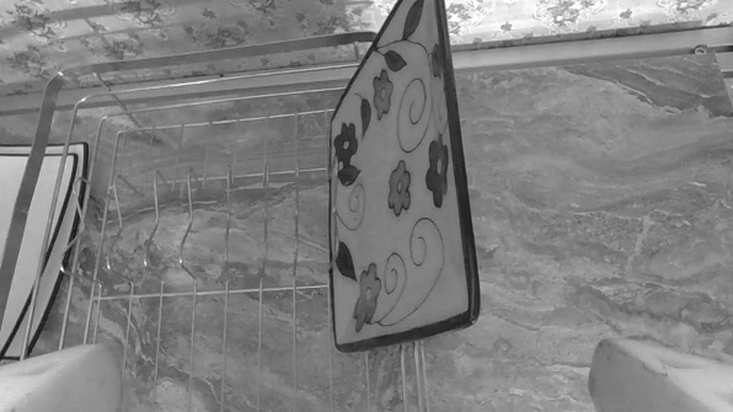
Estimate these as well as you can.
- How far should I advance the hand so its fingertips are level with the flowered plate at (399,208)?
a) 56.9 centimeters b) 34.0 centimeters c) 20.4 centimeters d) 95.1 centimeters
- c) 20.4 centimeters
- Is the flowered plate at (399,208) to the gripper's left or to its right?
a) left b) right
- b) right
